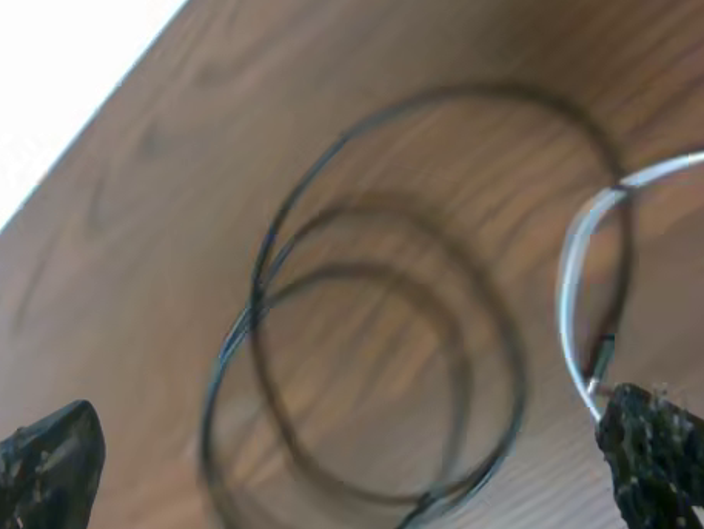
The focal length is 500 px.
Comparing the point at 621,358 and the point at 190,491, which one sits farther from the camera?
the point at 190,491

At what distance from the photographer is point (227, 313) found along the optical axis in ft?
1.162

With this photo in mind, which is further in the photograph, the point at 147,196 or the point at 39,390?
the point at 39,390

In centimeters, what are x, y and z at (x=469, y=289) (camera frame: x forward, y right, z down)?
(27.6, 6.4, 1.4)

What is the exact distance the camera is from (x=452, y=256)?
28.2cm

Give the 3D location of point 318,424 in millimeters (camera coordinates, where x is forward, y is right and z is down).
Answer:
(312, -21, 100)

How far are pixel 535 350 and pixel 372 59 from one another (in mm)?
202

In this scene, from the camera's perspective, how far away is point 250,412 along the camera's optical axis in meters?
0.337

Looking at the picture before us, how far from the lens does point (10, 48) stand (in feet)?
1.190

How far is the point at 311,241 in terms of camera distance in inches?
12.86

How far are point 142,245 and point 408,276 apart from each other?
233mm

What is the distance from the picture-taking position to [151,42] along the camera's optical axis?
16.39 inches

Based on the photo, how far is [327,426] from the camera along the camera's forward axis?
309mm

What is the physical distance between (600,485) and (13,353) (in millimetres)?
509

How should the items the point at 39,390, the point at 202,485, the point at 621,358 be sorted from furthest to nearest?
the point at 39,390, the point at 202,485, the point at 621,358

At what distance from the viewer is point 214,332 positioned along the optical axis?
358 millimetres

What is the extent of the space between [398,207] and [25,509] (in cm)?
24.9
